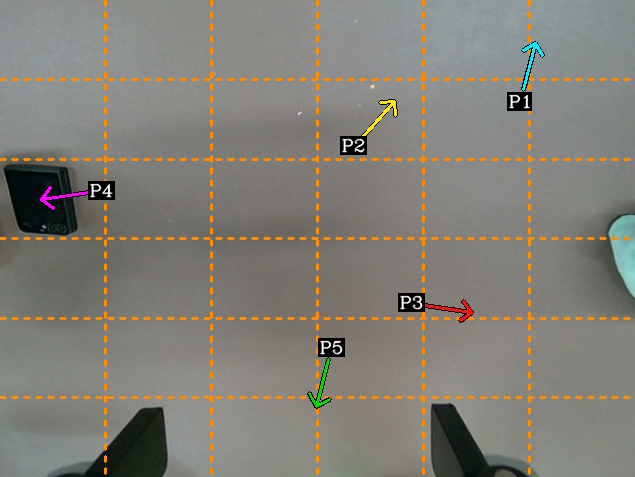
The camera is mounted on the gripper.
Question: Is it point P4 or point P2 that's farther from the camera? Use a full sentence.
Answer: Between point P2 and point P4, the one that lies farther from the camera is point P4.

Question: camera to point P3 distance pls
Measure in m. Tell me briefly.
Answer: Measured from the camera, point P3 is 0.528 m away.

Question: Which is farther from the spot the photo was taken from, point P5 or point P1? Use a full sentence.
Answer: Of point P5 and point P1, the one with the larger depth is point P5.

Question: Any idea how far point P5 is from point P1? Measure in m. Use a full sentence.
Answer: A string stretched from point P5 to point P1 would measure 0.503 m.

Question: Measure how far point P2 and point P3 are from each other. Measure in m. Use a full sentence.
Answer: Point P3 lies at a distance from point P2 of about 0.259 m.

